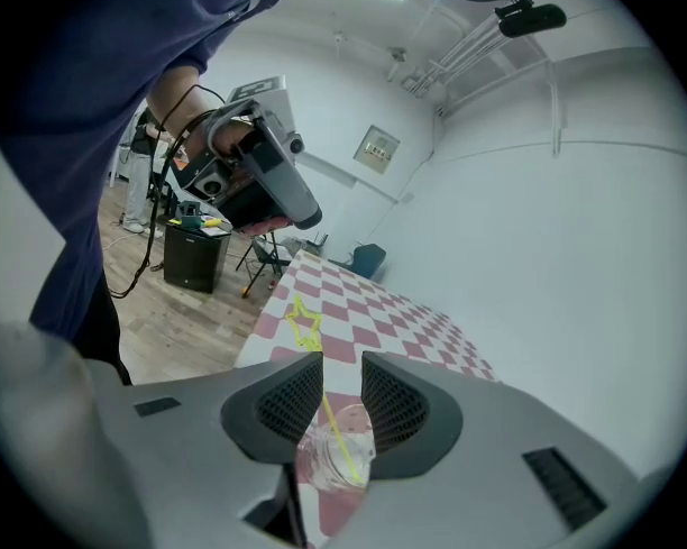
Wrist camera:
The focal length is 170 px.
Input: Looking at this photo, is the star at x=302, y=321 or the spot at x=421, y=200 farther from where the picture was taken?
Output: The spot at x=421, y=200 is deeper.
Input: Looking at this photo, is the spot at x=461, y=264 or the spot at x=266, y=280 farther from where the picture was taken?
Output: The spot at x=266, y=280 is deeper.
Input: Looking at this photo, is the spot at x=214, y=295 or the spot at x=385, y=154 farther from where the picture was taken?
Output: The spot at x=385, y=154 is deeper.
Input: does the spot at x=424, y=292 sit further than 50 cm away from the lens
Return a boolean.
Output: True
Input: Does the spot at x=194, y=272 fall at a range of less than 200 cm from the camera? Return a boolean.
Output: True
